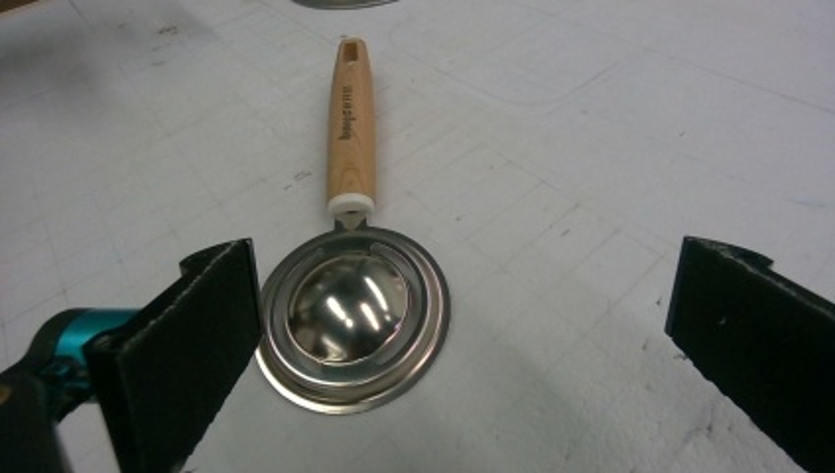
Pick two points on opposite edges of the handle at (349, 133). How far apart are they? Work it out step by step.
Real size ~ 2.1 cm
Edges: (329, 133), (375, 133)
Size in the image = 375 - 329 = 46 px
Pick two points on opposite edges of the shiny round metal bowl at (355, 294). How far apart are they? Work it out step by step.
Real size ~ 7.2 cm
Edges: (345, 412), (363, 226)
Size in the image = sqrt((363 - 345)**2 + (412 - 226)**2) = 187 px
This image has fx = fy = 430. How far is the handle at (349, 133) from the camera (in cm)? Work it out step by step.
Distance from the camera = focal length * real size / size in the image = 430 * 2.1 / 46 = 19.6 cm
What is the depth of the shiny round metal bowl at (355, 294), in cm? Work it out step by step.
Distance from the camera = focal length * real size / size in the image = 430 * 7.2 / 187 = 16.6 cm
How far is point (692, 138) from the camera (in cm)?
20.5
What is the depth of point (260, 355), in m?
0.151
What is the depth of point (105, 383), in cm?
5.4
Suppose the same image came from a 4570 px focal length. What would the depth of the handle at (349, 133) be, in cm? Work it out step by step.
Distance from the camera = focal length * real size / size in the image = 4570 * 2.1 / 46 = 208.6 cm
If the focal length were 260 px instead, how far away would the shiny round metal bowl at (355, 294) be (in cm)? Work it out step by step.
Distance from the camera = focal length * real size / size in the image = 260 * 7.2 / 187 = 10.0 cm
